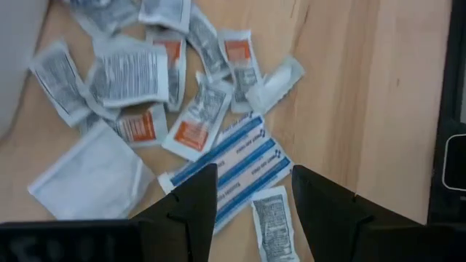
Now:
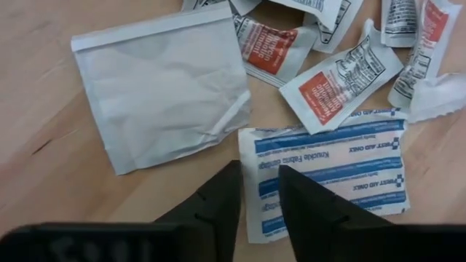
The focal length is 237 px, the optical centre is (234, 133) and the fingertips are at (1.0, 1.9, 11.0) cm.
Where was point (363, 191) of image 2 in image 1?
[259, 171]
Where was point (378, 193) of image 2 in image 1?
[269, 168]
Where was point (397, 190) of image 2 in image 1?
[280, 159]
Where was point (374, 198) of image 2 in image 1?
[269, 172]
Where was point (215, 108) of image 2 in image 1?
[127, 180]
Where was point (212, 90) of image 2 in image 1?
[119, 171]
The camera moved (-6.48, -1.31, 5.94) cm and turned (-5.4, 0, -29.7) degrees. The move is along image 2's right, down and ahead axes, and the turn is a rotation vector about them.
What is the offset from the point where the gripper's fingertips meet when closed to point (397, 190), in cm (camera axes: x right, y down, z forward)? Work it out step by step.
Match in image 1: (280, 159)
Lens distortion: small
Corrected for the turn = (280, 159) rotated by (5.4, 0, 29.7) degrees = (266, 157)
Parallax in x = 266 - 397 = -131 px
Pixels from centre = 266 - 234 = 32 px
Depth = (focal length * move right - pixels from centre * move ahead) / parallax = (237 * (-6.48) - 32 * 5.94) / (-131) = (-1535.76 - 190.08) / (-131) = -1725.84 / (-131) = 13.2 cm
Right of the camera = (x - centre x) * depth / focal length = (397 - 234) * 13.2 / 237 = 9.1 cm
Down from the camera = (y - centre y) * depth / focal length = (190 - 133) * 13.2 / 237 = 3.2 cm
Offset = (right, down, depth) - fingertips = (9.1, 3.2, 13.2) - (1.0, 1.9, 11.0) = (8.1, 1.3, 2.2) cm
Would the fingertips close on that exact spot? no
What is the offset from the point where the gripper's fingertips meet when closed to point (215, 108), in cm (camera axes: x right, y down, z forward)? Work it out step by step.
Match in image 1: (127, 180)
Lens distortion: small
Corrected for the turn = (127, 180) rotated by (5.4, 0, 29.7) degrees = (124, 99)
Parallax in x = 124 - 215 = -91 px
Pixels from centre = 124 - 234 = -110 px
Depth = (focal length * move right - pixels from centre * move ahead) / parallax = (237 * (-6.48) - (-110) * 5.94) / (-91) = (-1535.76 - (-653.4)) / (-91) = -882.36 / (-91) = 9.7 cm
Right of the camera = (x - centre x) * depth / focal length = (215 - 234) * 9.7 / 237 = -0.8 cm
Down from the camera = (y - centre y) * depth / focal length = (108 - 133) * 9.7 / 237 = -1.0 cm
Offset = (right, down, depth) - fingertips = (-0.8, -1.0, 9.7) - (1.0, 1.9, 11.0) = (-1.8, -2.9, -1.3) cm
Would the fingertips close on that exact spot? no
